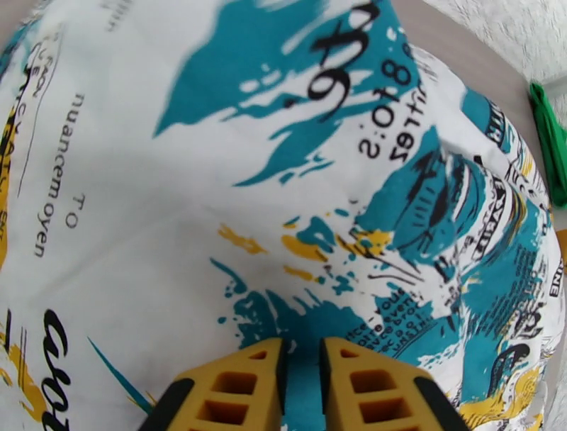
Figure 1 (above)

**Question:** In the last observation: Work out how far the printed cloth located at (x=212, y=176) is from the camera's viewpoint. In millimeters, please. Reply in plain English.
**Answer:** 86 millimeters from the camera.

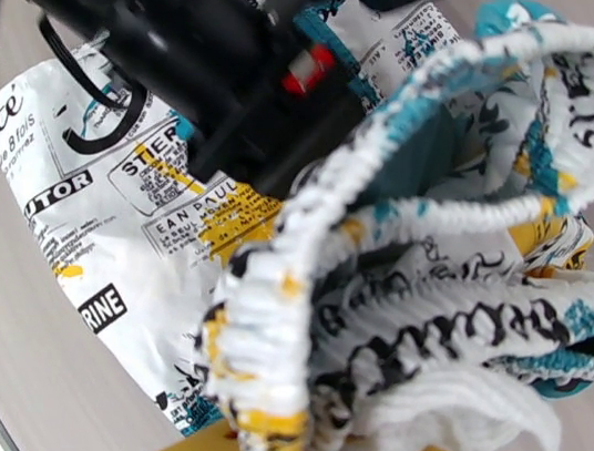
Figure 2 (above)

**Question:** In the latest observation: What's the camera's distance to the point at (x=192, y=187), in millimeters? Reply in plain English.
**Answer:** The point at (x=192, y=187) sits about 282 millimeters away.

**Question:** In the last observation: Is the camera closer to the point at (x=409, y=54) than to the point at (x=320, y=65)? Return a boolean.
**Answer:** False

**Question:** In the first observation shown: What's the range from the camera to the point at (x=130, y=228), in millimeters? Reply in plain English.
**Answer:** Approximately 75 millimeters.

